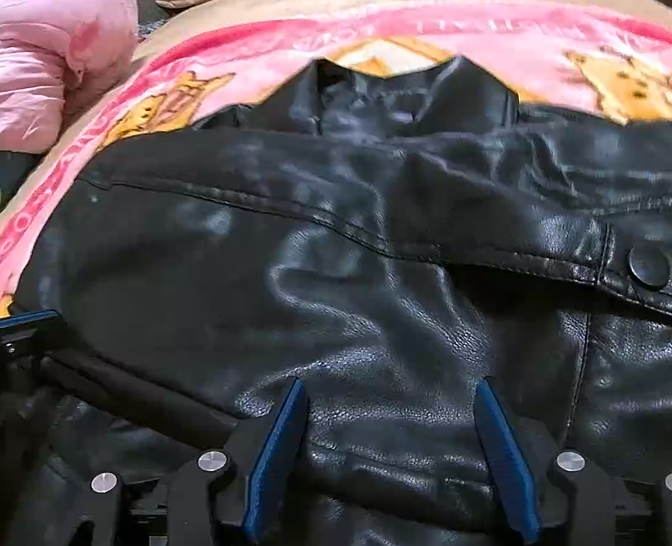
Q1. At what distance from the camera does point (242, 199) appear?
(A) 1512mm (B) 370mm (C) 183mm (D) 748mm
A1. C

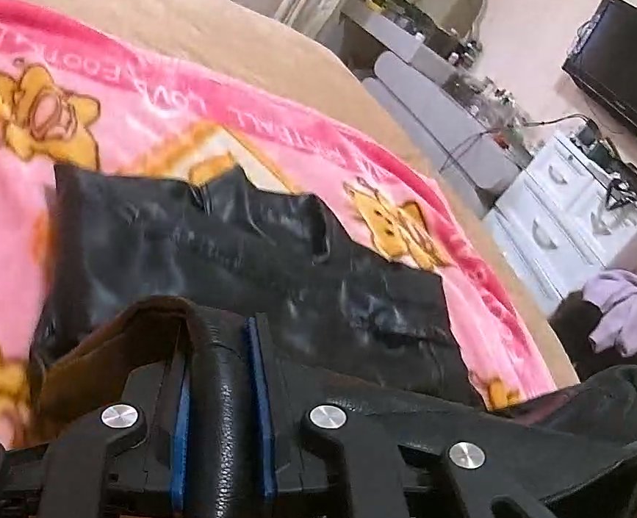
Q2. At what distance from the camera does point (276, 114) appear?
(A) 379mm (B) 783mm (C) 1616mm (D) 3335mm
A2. B

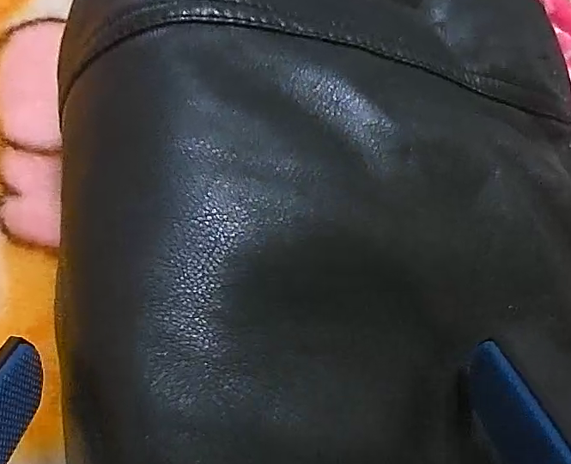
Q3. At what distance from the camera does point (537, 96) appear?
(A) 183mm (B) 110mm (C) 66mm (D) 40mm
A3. A

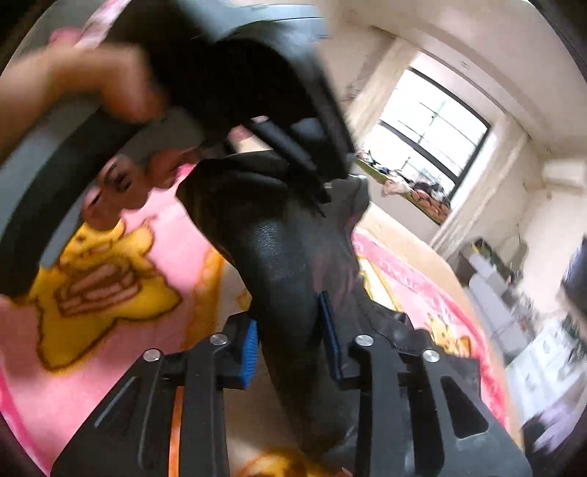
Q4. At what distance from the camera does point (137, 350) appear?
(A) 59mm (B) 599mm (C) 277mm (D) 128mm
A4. D

